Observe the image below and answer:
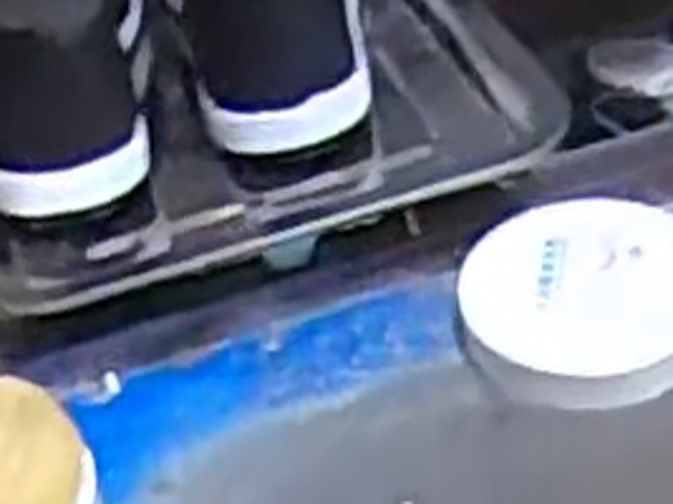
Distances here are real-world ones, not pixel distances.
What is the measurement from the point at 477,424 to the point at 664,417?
0.07m

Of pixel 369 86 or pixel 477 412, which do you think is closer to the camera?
pixel 477 412

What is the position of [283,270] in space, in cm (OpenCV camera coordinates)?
(-2.3, 0.8, 75.2)

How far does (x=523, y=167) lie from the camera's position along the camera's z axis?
0.73 m

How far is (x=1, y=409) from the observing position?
668 millimetres

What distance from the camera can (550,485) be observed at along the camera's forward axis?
0.67 metres

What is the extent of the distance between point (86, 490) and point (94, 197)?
6.20 inches

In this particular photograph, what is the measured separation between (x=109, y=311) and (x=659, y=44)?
1.17 meters

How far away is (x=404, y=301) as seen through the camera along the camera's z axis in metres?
0.76

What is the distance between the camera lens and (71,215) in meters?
0.76

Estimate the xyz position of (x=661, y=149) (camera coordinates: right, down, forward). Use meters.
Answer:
(0.144, -0.045, 0.782)

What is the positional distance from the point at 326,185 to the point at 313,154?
0.059ft

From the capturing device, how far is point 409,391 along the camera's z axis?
737 mm

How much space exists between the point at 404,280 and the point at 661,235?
0.11 metres

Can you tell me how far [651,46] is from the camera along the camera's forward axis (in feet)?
5.86

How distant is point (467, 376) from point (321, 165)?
117mm

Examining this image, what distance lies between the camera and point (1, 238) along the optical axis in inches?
30.89

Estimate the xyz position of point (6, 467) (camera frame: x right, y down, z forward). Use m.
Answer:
(-0.123, 0.081, 0.650)

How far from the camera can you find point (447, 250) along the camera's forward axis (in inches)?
29.58

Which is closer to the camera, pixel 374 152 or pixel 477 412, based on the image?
pixel 477 412
